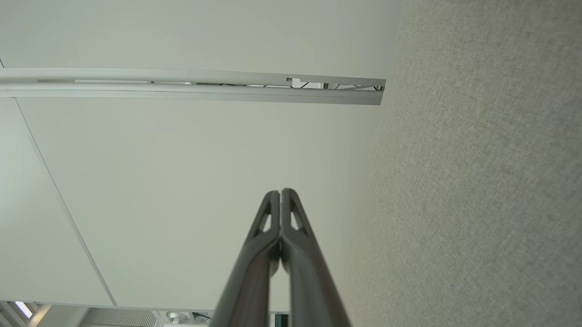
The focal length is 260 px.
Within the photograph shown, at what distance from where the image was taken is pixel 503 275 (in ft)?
0.533

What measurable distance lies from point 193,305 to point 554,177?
1.294 meters

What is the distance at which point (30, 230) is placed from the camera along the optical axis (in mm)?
878

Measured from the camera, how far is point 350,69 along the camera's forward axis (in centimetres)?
69.6

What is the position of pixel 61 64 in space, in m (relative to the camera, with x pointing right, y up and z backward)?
(-0.624, 0.270, -0.663)

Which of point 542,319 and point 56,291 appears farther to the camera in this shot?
point 56,291

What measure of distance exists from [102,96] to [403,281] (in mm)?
839

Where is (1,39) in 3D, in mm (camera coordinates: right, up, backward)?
(-773, 335, -623)

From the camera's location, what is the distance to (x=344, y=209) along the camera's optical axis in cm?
89.5

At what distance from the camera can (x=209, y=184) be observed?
2.744 feet

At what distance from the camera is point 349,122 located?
755 millimetres

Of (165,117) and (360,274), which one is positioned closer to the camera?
(360,274)

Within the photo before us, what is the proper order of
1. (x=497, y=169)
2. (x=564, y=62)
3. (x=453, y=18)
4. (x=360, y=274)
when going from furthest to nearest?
(x=360, y=274) → (x=453, y=18) → (x=497, y=169) → (x=564, y=62)

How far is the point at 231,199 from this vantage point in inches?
34.12

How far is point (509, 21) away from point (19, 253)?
1.512 meters

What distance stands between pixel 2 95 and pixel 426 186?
1064 millimetres

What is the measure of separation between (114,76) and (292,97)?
0.490 metres

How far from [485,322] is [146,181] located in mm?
891

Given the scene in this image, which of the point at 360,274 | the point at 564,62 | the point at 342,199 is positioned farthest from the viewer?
the point at 342,199

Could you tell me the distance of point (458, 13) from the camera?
0.224 m

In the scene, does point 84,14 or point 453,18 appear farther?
point 84,14

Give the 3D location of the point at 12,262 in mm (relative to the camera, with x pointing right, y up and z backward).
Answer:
(-1146, -407, -947)

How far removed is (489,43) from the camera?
18.6 cm
